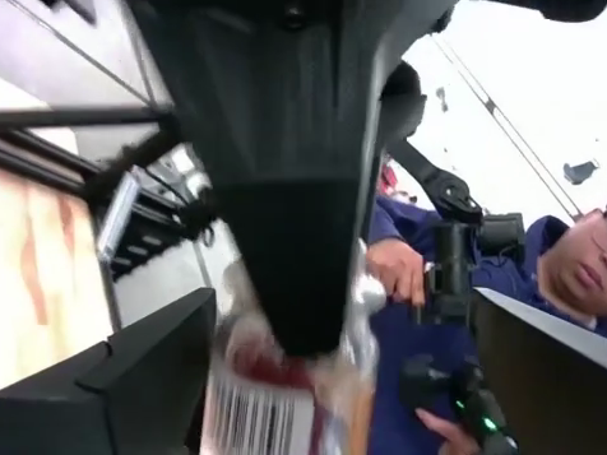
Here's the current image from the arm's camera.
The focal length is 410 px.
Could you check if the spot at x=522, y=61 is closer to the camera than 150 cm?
No

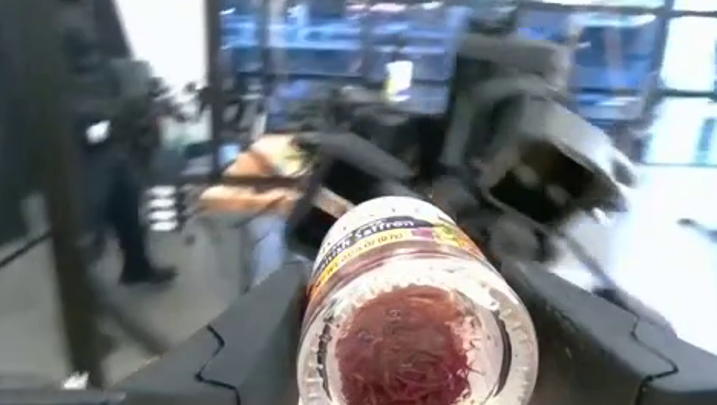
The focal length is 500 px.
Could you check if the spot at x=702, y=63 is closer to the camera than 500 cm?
Yes

